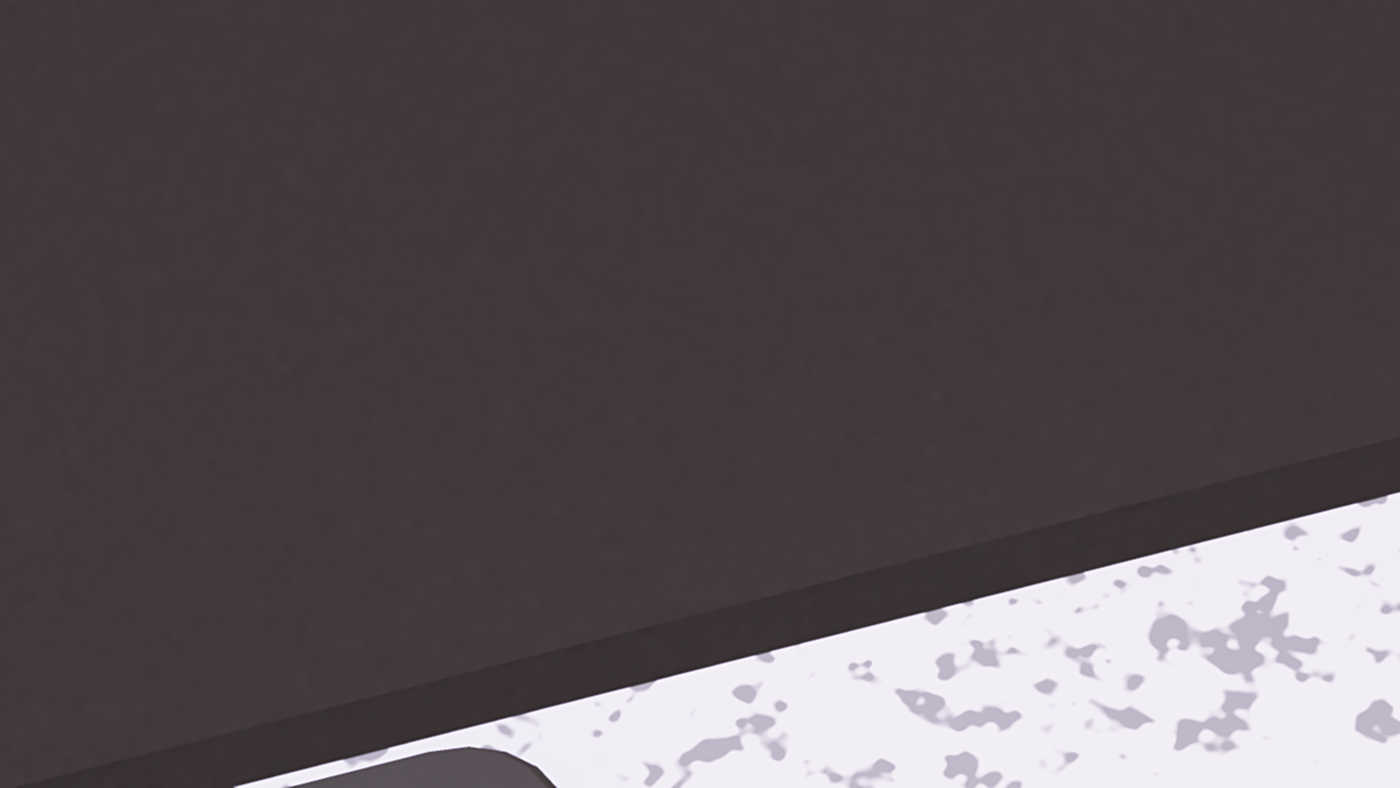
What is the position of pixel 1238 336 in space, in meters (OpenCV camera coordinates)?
(0.066, -0.007, 0.267)

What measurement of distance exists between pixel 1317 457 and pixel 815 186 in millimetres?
84

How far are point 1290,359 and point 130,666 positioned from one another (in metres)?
0.149

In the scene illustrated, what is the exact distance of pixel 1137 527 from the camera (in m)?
0.286

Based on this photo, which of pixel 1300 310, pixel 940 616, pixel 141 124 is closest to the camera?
pixel 141 124

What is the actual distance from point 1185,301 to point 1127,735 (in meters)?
0.164

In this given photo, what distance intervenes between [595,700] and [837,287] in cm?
20.3

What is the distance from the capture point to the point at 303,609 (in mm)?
271

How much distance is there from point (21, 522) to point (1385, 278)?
165 mm

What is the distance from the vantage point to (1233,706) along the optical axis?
407mm

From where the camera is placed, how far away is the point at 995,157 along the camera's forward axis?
9.59 inches

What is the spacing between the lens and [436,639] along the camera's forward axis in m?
0.278

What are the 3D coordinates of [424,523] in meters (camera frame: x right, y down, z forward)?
(-0.033, 0.016, 0.265)

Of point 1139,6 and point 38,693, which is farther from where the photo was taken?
point 38,693

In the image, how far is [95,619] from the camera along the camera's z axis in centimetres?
26.6

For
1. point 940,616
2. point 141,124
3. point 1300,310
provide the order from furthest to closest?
1. point 940,616
2. point 1300,310
3. point 141,124

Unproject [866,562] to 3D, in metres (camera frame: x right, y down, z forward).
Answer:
(0.021, 0.022, 0.282)

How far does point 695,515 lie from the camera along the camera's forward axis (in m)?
0.271

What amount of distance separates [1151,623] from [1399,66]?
0.198 metres

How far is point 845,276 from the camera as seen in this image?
25.1cm

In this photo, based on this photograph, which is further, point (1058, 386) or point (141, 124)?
point (1058, 386)

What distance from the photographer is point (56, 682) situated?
10.69 inches

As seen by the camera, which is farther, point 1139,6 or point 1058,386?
point 1058,386
